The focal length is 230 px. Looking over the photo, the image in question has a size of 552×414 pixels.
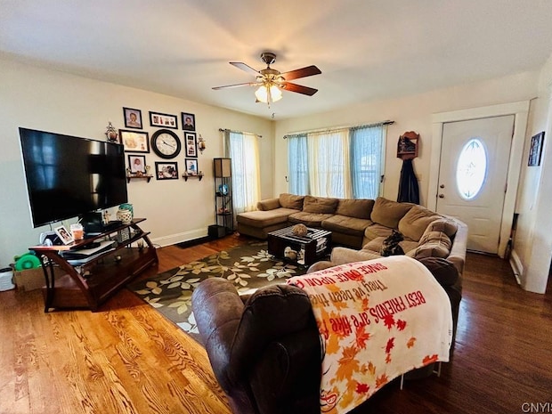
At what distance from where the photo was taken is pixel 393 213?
3455mm

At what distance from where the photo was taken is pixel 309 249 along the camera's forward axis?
9.80 feet

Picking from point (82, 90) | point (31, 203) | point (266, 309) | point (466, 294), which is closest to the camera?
point (266, 309)

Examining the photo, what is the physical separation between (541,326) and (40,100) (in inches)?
216

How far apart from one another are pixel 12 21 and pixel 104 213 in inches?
69.5

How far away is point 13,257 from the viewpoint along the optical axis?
8.82 feet

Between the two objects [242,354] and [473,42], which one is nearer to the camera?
[242,354]

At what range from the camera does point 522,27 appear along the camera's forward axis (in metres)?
1.94

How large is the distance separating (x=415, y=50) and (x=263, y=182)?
4.01 m

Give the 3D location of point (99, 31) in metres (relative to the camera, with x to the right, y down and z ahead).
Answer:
(-1.50, -1.49, 1.98)

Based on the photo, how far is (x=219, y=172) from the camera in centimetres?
453

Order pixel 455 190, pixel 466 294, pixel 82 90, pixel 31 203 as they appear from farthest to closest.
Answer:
pixel 455 190, pixel 82 90, pixel 466 294, pixel 31 203

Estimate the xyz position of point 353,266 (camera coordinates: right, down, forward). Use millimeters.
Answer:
(364, 278, 1090)

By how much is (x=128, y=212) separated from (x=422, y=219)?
355cm

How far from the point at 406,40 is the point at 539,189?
202 cm

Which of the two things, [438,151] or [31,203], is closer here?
[31,203]

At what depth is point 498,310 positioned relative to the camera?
7.00 ft

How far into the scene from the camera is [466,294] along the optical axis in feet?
7.94

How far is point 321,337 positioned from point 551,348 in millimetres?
2092

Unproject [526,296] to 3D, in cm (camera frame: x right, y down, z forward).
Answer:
(250, 90, 233)

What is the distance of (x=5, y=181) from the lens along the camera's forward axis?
258 cm

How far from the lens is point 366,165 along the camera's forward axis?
174 inches

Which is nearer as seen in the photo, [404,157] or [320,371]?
[320,371]
